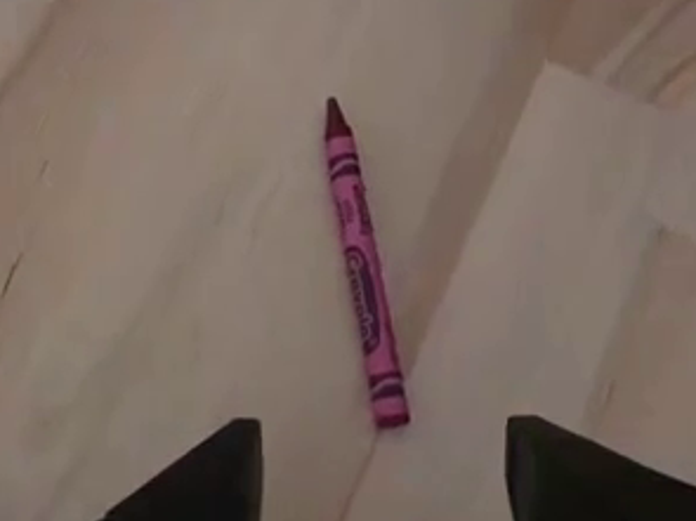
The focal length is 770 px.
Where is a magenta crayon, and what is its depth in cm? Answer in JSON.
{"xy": [362, 262], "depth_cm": 20.4}
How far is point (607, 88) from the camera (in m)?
0.224
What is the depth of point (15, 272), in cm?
20.4
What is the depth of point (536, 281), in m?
0.210
